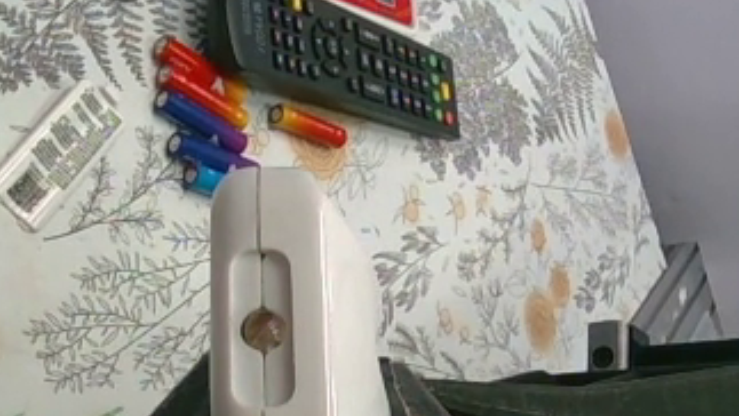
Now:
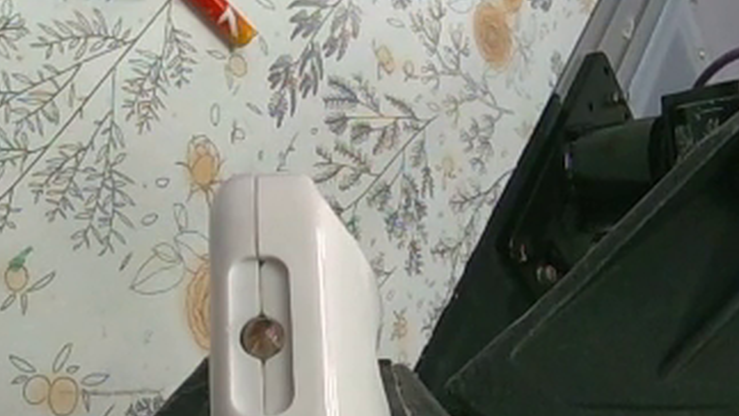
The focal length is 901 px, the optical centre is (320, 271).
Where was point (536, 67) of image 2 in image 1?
[574, 359]
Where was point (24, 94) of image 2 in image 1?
[148, 276]
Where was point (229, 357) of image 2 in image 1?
moved
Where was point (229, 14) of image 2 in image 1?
hidden
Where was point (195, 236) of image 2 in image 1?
out of view
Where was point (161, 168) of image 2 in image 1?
hidden
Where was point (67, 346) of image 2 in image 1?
out of view
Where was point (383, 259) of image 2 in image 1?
out of view
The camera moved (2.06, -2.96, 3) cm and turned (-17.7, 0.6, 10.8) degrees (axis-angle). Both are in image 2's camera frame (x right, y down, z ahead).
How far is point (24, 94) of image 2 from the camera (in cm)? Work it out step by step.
Same point in image 1: (148, 276)
Lens distortion: small
Corrected for the turn = (148, 276) rotated by (17.7, -0.6, -10.8) degrees = (108, 26)
Disparity in x = 108 - 24 = 84 px
Pixels from centre = 108 - 320 = -212 px
Depth = (focal length * move right - pixels from centre * move ahead) / disparity = (901 * 2.06 - (-212) * 3) / 84 = (1856.06 - (-636)) / 84 = 2492.06 / 84 = 29.7 cm
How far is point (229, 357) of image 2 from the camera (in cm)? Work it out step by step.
Same point in image 1: it moved, so can't triangulate
Depth ≈ 10.3 cm
